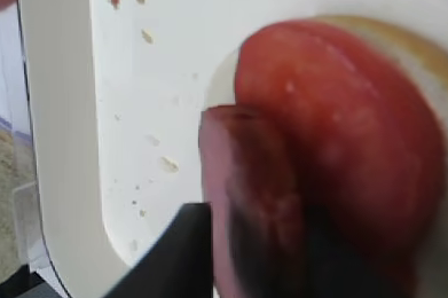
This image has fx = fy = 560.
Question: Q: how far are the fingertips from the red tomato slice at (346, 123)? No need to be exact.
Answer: Around 0.03 m

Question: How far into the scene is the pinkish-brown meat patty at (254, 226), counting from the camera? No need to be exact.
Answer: Around 0.10 m

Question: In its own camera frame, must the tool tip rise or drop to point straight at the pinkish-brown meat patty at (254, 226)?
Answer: Up

